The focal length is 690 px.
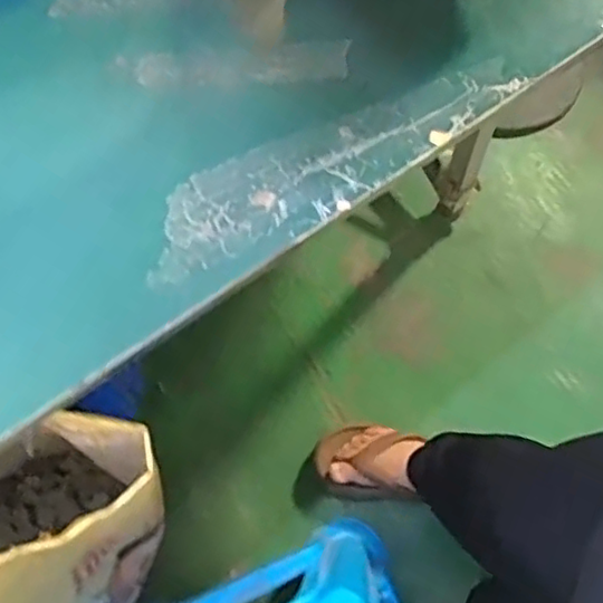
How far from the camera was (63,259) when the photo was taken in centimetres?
68.3

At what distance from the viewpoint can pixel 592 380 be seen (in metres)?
1.248

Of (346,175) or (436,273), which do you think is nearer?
(346,175)

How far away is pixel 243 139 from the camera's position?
25.08 inches

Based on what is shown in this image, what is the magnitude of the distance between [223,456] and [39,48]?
780 millimetres

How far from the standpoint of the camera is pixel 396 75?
25.07 inches

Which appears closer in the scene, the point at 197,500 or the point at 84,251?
the point at 84,251

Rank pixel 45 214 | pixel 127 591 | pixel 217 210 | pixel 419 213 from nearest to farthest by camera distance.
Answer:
pixel 217 210 < pixel 45 214 < pixel 127 591 < pixel 419 213

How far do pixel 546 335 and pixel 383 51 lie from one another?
2.615 ft

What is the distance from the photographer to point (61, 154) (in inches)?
26.06

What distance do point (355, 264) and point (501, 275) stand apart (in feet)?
0.923

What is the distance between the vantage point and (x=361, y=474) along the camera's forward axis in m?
1.162

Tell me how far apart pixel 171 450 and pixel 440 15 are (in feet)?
2.797

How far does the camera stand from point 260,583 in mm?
1024

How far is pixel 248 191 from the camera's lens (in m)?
0.601

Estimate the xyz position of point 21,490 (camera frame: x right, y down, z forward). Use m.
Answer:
(-0.389, 0.254, 1.065)

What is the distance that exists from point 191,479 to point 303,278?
0.392 metres

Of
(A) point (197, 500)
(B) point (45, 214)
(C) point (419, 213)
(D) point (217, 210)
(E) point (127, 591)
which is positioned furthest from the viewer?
(C) point (419, 213)

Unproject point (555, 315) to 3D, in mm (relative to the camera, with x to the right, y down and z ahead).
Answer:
(476, 21, 1284)

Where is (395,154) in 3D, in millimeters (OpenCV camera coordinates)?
(85, -133, 604)

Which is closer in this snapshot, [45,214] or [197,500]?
[45,214]

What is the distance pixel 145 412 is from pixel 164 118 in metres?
0.697

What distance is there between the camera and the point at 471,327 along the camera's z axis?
129.3 centimetres
